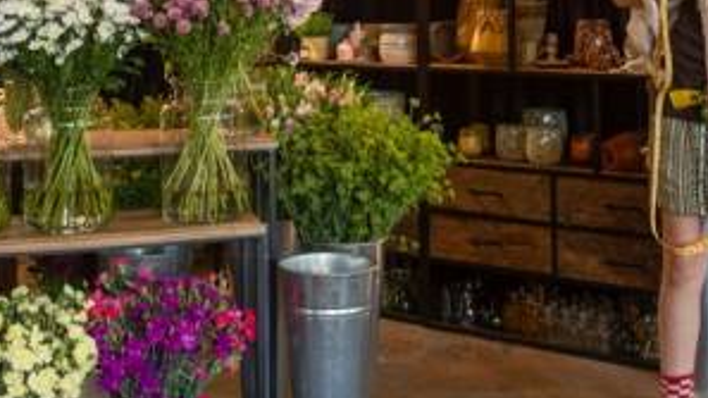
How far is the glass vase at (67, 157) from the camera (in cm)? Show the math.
Endpoints: (69, 98), (68, 233)
Physical size ≈ 31.0 cm
Apparent size = √((69 - 68)² + (233 - 98)²) = 135 px
Focal length ≈ 1260 px
Depth = focal length × physical size / apparent size = 1260 × 31.0 / 135 = 289.3 cm
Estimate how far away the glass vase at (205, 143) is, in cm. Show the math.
Endpoints: (205, 81), (205, 223)
Physical size ≈ 33.9 cm
Apparent size = 223 - 81 = 142 px
Depth = focal length × physical size / apparent size = 1260 × 33.9 / 142 = 300.8 cm
